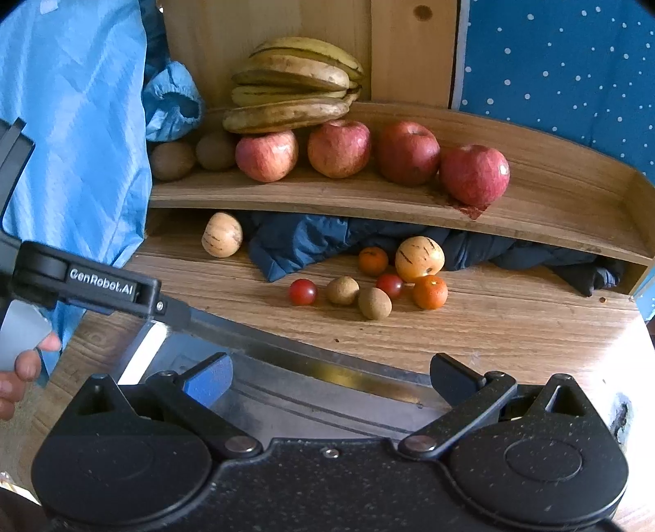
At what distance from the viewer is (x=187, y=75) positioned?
268mm

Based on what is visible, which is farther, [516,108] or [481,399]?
[516,108]

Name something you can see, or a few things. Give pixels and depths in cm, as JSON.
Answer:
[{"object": "shiny metal tray", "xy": [328, 373], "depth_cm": 22.9}, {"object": "wooden table", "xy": [512, 327], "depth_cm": 25.4}]

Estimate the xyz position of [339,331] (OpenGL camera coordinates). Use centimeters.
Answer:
(0.7, -4.3, -26.4)

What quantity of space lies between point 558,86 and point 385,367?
350 millimetres

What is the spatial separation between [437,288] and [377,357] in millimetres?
81

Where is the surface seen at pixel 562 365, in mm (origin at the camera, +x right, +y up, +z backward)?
(217, -78, -220)

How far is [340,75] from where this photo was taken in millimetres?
242

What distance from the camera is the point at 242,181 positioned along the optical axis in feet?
1.025

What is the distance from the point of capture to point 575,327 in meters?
0.244

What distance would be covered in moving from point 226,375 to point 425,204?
23.3cm

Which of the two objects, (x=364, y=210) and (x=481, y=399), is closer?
(x=481, y=399)

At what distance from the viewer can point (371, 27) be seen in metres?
0.235

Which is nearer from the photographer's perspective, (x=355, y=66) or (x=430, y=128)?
(x=355, y=66)

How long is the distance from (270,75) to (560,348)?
0.382m

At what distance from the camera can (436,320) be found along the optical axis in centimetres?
26.6

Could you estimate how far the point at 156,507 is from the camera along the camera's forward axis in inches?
1.32

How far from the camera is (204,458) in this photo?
1.90 inches
